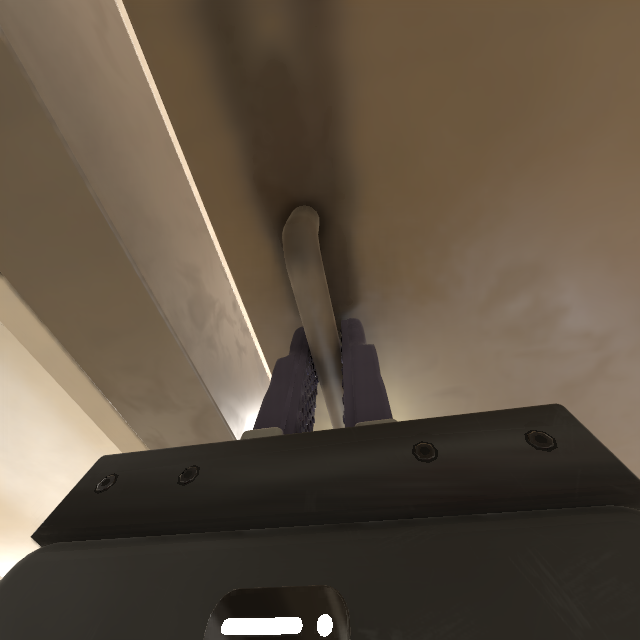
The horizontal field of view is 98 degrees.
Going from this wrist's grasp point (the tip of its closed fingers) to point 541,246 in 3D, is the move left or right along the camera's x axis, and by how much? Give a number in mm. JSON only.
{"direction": "right", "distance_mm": 102}

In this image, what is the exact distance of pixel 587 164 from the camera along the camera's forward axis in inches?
4.60

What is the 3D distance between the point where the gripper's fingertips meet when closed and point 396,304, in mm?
41

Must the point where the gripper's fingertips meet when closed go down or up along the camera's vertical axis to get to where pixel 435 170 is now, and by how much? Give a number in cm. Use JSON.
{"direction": "up", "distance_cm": 7.4}

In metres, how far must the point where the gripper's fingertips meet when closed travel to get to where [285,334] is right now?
0.029

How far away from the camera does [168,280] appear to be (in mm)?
169

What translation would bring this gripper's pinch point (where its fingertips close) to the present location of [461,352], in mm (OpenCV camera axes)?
(80, 10, 16)

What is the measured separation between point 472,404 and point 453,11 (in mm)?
198

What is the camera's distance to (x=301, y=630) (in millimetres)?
34

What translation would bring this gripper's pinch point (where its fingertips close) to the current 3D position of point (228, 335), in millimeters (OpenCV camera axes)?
(-83, 3, 82)

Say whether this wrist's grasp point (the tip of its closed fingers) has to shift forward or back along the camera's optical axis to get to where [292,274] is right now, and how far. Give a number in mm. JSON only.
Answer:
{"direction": "back", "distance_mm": 50}

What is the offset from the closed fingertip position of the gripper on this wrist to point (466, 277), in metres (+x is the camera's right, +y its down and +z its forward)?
(0.070, -0.032, -0.009)

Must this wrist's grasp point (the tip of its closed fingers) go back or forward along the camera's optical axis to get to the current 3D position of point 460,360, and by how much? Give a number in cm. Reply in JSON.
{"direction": "forward", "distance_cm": 1.9}

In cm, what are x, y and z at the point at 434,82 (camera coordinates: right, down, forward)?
(4.3, -8.9, 10.5)

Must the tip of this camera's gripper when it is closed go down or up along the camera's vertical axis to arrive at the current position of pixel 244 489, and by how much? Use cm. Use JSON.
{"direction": "down", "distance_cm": 2.4}

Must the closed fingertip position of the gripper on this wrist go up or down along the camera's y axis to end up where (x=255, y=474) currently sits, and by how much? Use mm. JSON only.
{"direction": "down", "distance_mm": 22}

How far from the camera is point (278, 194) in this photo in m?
0.126

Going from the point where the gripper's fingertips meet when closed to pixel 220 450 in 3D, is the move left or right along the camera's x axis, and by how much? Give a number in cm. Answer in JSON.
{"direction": "left", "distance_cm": 2.9}

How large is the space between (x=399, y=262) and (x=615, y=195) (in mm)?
96

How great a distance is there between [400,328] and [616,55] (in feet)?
0.431
